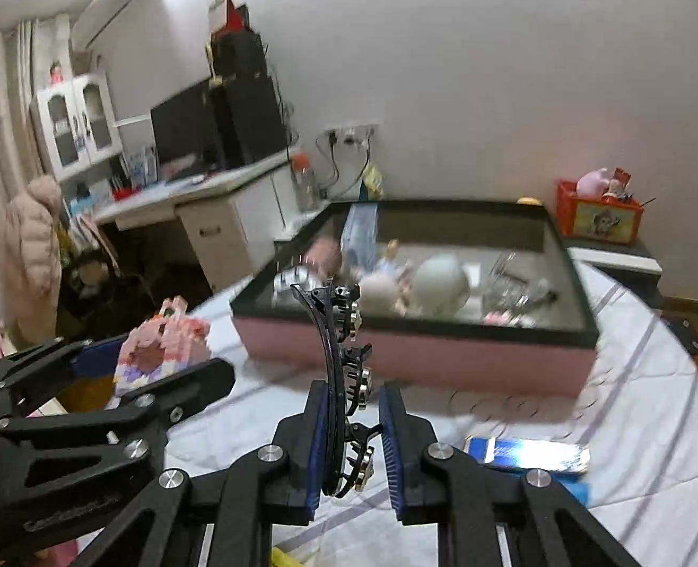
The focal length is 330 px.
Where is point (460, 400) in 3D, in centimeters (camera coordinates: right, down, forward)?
(7.7, 8.0, 20.6)

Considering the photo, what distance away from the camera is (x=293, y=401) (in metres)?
0.231

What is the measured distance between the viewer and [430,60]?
1011 millimetres

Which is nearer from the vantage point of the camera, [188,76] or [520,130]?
[520,130]

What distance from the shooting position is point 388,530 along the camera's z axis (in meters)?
0.140

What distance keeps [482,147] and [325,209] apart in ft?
3.322

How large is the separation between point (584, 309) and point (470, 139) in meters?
1.157

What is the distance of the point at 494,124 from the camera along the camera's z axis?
1068mm

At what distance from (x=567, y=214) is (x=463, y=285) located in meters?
1.047

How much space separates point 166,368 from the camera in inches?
4.64

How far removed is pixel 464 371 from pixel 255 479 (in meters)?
0.175

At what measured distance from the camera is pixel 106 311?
1.504m

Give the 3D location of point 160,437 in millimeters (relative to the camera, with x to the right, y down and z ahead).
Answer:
(-60, 47, 83)

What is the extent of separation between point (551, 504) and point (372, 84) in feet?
4.570

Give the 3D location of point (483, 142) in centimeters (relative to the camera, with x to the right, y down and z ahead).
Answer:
(52.1, -56.0, 112.3)

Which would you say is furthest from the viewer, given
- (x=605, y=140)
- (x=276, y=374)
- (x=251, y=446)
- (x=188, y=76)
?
(x=188, y=76)

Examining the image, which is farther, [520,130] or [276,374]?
[520,130]

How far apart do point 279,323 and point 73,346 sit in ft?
0.497

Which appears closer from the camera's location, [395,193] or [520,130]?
[520,130]

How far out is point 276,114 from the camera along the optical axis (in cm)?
125.1

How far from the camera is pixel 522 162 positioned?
3.615 feet

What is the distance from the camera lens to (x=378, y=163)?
52.58 inches

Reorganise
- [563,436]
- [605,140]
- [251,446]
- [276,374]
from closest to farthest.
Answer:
[563,436] < [251,446] < [276,374] < [605,140]
